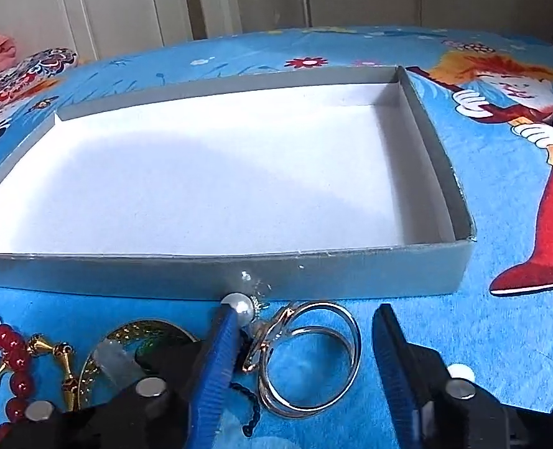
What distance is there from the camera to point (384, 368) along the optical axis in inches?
3.99

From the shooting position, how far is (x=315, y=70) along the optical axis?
25.3 cm

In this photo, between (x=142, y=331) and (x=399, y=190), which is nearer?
(x=142, y=331)

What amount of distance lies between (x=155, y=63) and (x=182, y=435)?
17.66 inches

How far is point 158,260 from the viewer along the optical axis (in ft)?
0.464

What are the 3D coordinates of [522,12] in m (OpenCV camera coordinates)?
(0.485, -0.429, 0.567)

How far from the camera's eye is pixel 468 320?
0.134m

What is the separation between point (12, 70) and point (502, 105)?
998 millimetres

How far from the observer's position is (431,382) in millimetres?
78

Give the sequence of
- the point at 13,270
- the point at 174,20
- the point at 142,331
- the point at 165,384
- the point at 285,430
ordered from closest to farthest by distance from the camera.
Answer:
1. the point at 165,384
2. the point at 285,430
3. the point at 142,331
4. the point at 13,270
5. the point at 174,20

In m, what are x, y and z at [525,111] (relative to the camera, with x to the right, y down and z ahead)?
(0.193, -0.089, 0.244)

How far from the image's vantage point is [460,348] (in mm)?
126

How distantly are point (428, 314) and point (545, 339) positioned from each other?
5.1cm

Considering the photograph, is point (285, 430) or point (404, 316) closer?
point (285, 430)

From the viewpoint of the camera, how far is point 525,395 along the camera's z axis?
0.106 m

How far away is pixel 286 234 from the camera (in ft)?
0.595

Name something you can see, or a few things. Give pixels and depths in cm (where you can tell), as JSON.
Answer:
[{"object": "silver rings", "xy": [310, 357]}, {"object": "grey tray", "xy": [201, 271], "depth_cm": 14.3}]

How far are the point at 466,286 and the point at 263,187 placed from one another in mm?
117
